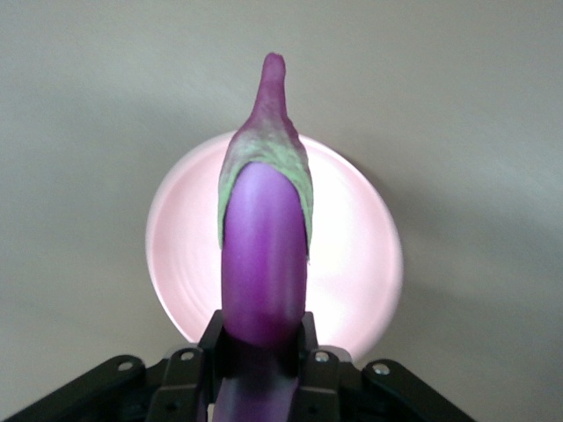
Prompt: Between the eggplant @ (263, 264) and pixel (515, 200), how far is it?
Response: 21.8 centimetres

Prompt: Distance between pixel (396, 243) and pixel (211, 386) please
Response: 17.0 centimetres

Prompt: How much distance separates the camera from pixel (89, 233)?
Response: 32.4 centimetres

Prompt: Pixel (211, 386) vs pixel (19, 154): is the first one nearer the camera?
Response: yes

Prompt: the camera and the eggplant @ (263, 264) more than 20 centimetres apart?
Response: no

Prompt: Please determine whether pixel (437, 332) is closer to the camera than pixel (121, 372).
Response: no

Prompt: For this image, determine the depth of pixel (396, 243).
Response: 24.9 centimetres

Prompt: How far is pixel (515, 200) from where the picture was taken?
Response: 24.5 centimetres

